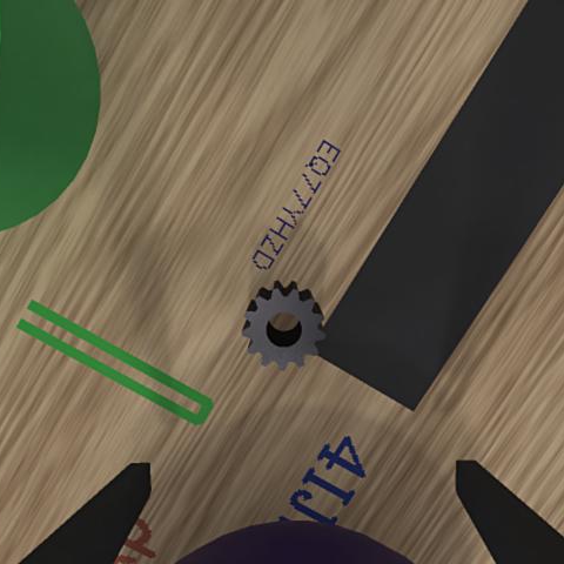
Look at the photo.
Q1. Identify the one nearer the gripper fingertips: the gear or the surface at (x=119, y=330).
A1. The gear is nearer.

Q2. Please report the distance between the fingertips and the surface at (x=436, y=156).
A2. Roughly 112 mm.

Q3. Left or right of the claw is the surface at (x=183, y=60)?
A3. Left, I think.

Q4. If the hand keeps moving straight where it points, how far until the fingertips are level with the surface at (x=183, y=60)?
A4. Still 23 mm.

